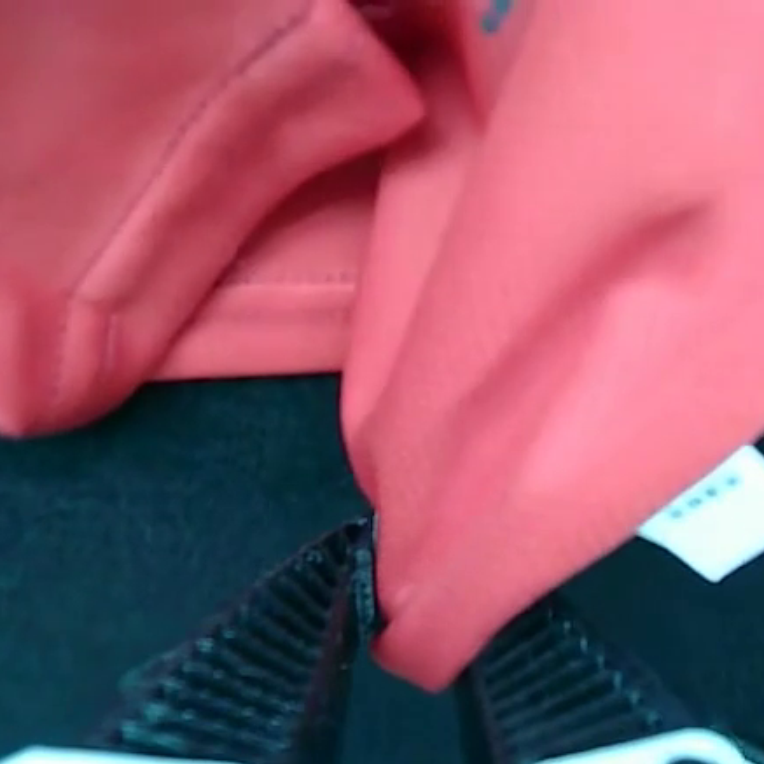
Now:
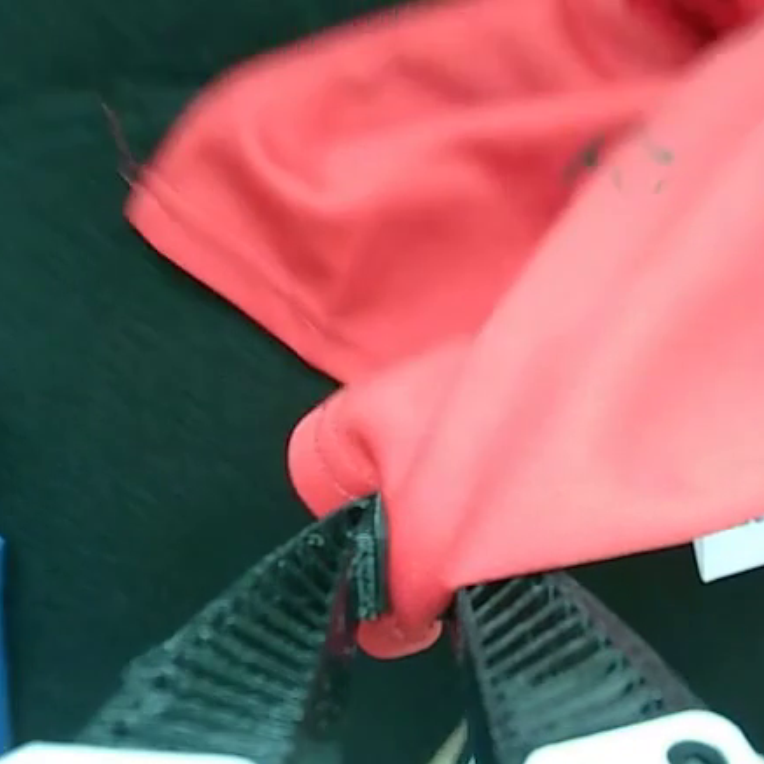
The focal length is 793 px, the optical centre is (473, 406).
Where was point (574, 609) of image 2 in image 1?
on the gripper
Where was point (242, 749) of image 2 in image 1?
on the gripper
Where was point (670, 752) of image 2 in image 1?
on the gripper
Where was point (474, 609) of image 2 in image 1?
on the gripper
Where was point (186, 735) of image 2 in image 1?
on the gripper
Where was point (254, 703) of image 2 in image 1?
on the gripper
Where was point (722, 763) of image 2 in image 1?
on the gripper
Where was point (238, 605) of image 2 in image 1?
on the gripper
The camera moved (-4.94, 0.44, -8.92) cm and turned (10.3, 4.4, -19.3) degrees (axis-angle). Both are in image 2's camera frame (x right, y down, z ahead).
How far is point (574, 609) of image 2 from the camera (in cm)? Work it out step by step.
Same point in image 1: it moves with the camera, so can't triangulate
Depth by eye ≈ 10.3 cm
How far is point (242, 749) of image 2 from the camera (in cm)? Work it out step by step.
Same point in image 1: it moves with the camera, so can't triangulate
Depth by eye ≈ 7.7 cm
